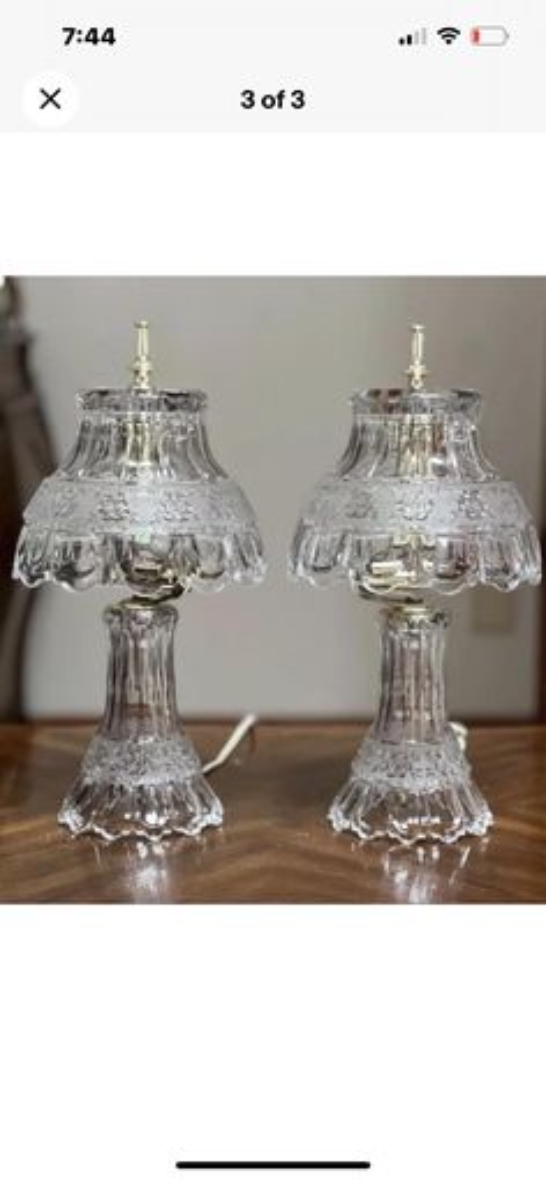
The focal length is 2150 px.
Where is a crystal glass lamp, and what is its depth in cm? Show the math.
Position in the image: (153, 554)
Opposite edges: (139, 836), (144, 322)
Span in pixels = √((144 - 139)² + (836 - 322)²) = 514 px
Actual span ≈ 32.9 cm
Depth = focal length × actual span / span in pixels = 2150 × 32.9 / 514 = 137.6 cm
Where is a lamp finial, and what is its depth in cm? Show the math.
Position in the image: (142, 357)
Opposite edges: (142, 320), (142, 389)
Span in pixels = 389 - 320 = 69 px
Actual span ≈ 4.5 cm
Depth = focal length × actual span / span in pixels = 2150 × 4.5 / 69 = 140.2 cm
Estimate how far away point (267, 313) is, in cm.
183.9
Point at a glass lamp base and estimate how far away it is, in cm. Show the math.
Position in the image: (139, 741)
Opposite edges: (139, 600), (139, 838)
Span in pixels = 838 - 600 = 238 px
Actual span ≈ 15.8 cm
Depth = focal length × actual span / span in pixels = 2150 × 15.8 / 238 = 142.7 cm
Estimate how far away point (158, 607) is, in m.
1.427
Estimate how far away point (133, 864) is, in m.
1.374
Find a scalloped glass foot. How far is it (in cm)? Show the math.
Position in the image: (410, 794)
Opposite edges: (338, 794), (482, 797)
Span in pixels = √((482 - 338)² + (797 - 794)²) = 144 px
Actual span ≈ 9.5 cm
Depth = focal length × actual span / span in pixels = 2150 × 9.5 / 144 = 141.8 cm
